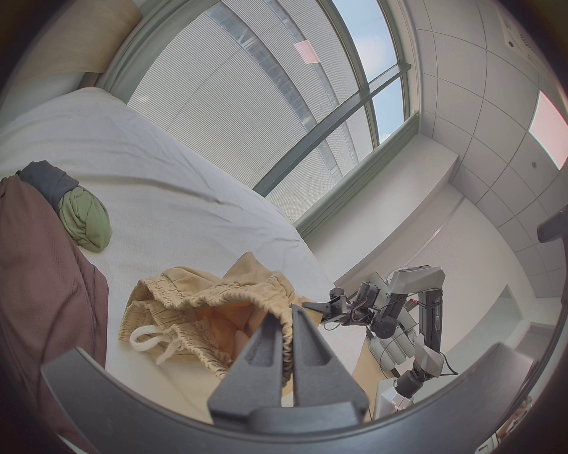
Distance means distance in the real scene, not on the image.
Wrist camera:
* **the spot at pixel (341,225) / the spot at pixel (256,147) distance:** 151 centimeters.
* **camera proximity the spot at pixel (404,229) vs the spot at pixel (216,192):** The spot at pixel (216,192).
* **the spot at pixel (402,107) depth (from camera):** 155 centimeters.
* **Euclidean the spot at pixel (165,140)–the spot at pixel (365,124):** 203 centimeters.
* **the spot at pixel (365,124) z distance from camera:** 153 centimeters.
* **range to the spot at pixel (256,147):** 127 centimeters.
